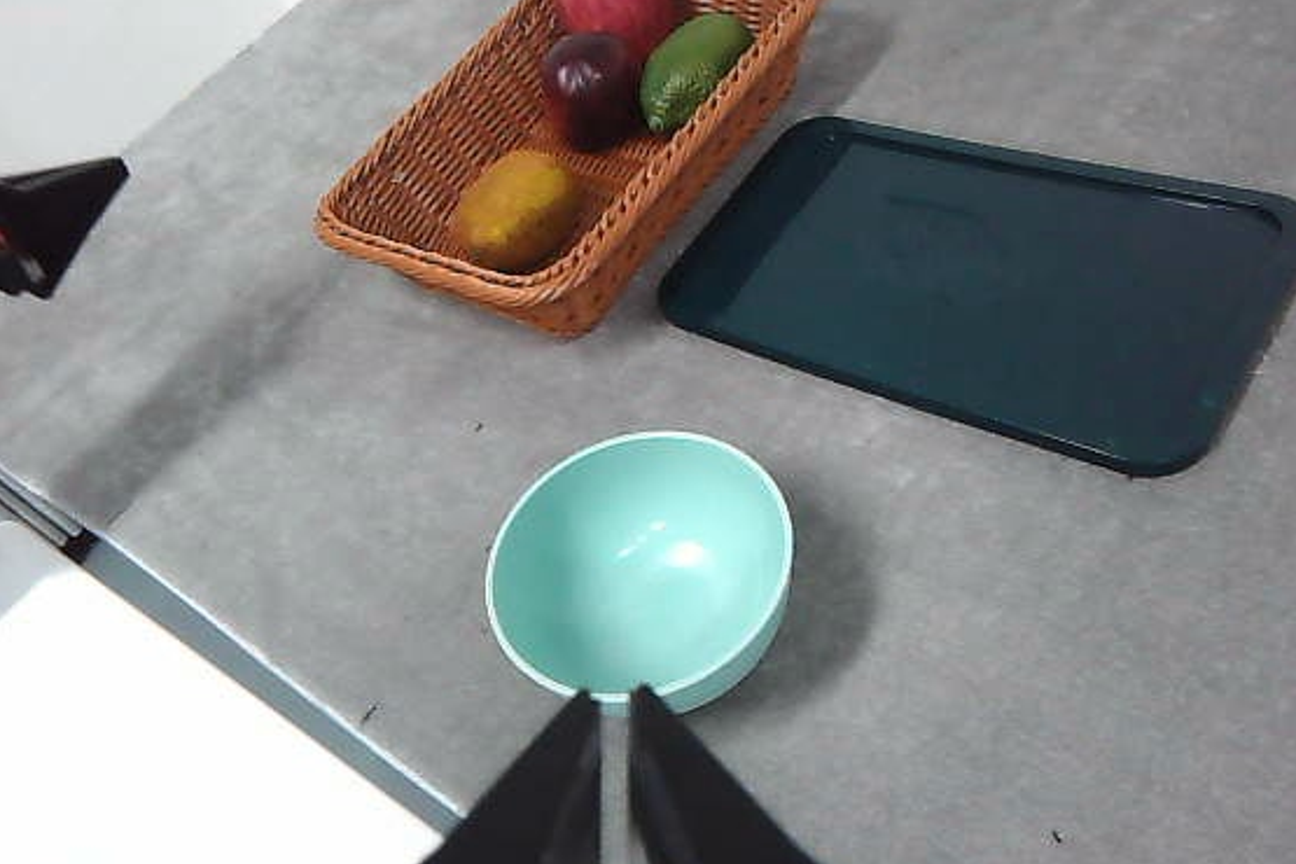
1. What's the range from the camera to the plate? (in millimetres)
I'd say 493 millimeters.
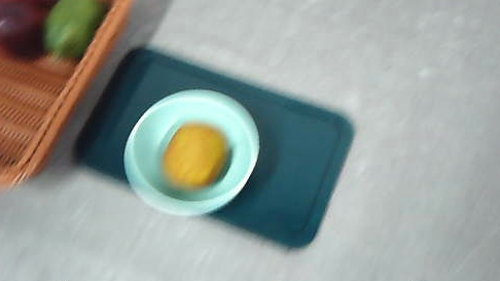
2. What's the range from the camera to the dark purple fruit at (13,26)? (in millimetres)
I'd say 472 millimeters.
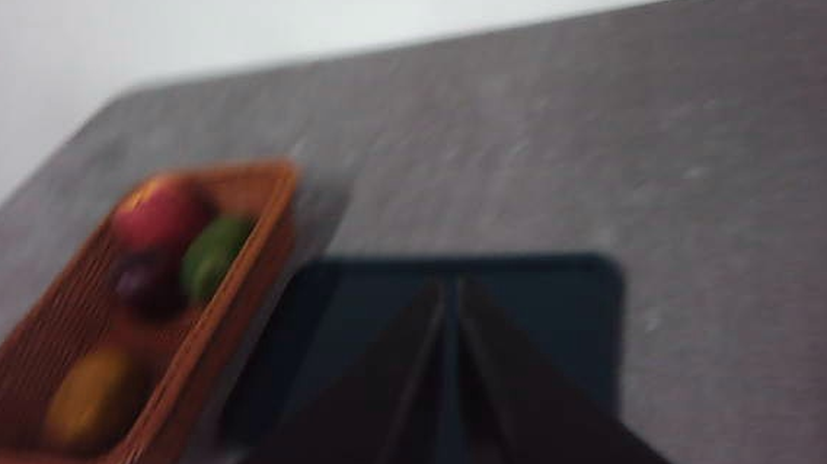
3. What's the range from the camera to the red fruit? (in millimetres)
I'd say 570 millimeters.
